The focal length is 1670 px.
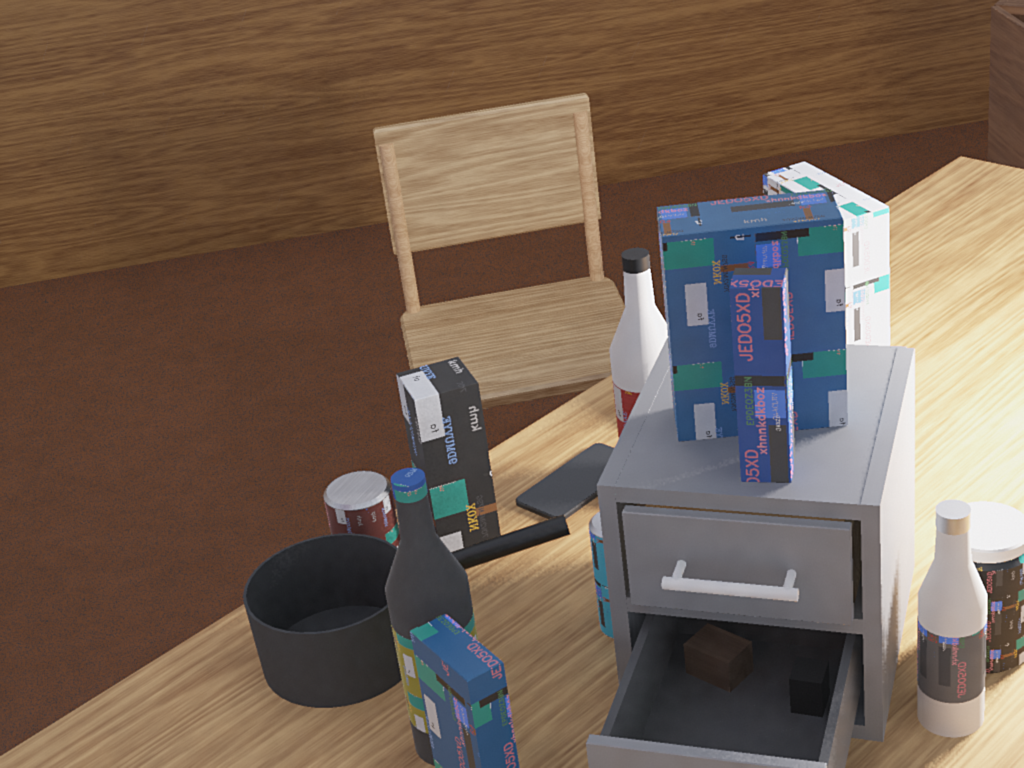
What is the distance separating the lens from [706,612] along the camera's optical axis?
1.514m

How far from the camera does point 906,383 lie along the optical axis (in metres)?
1.568

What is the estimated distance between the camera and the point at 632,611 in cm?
154.0

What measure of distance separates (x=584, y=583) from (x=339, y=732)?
0.322m

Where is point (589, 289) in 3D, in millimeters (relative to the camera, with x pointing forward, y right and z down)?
(3359, 156, -191)

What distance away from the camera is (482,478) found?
1.815 meters

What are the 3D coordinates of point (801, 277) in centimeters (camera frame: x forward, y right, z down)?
(144.3, 25.1, -9.2)

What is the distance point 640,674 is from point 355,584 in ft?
1.280

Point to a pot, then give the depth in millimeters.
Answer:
(340,598), 1795 millimeters

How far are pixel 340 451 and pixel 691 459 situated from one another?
2391 millimetres

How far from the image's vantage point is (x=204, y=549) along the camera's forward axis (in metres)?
3.535

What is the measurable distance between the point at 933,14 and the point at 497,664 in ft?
13.018

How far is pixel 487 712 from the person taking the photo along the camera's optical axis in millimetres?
1390

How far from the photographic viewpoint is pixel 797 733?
4.993 ft

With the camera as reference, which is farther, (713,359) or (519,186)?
(519,186)

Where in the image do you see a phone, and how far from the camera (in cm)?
[568,485], 194.9 cm

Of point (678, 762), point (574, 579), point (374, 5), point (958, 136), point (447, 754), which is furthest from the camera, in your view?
point (958, 136)

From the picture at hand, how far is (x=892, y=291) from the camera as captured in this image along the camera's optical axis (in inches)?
90.31

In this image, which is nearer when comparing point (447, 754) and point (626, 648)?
point (447, 754)
